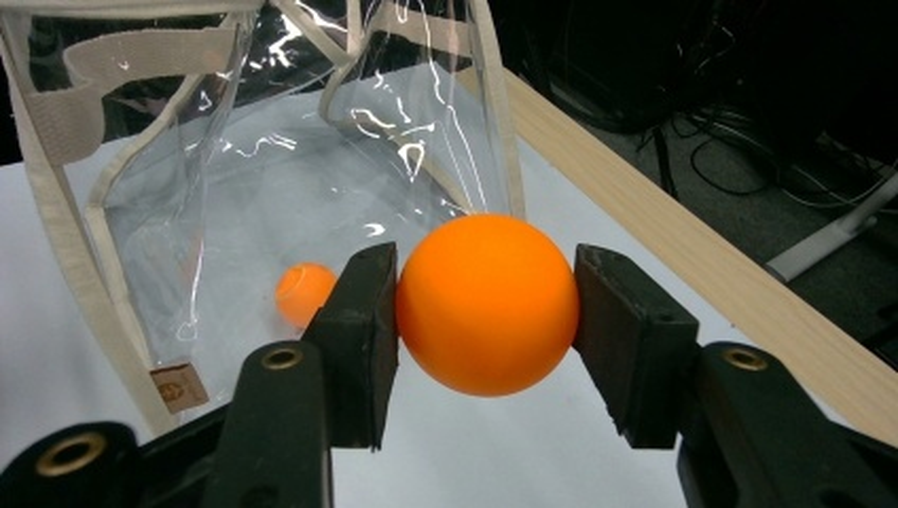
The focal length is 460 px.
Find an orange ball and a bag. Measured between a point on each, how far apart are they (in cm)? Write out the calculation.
Orange ball: pixel (308, 282), depth ≈ 27.6 cm
Bag: pixel (257, 136), depth ≈ 40.4 cm
Offset in the image plane ≈ 14.7 cm
Depth offset = 40.4 - 27.6 = 12.8 cm
Total distance = √(offset in the image plane² + depth offset²) = √(14.7² + 12.8²) = 19.5 cm
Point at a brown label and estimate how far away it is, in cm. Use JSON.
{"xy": [183, 392], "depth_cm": 22.6}
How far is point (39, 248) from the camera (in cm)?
31.6
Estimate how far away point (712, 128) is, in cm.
164.7
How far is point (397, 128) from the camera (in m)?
0.424
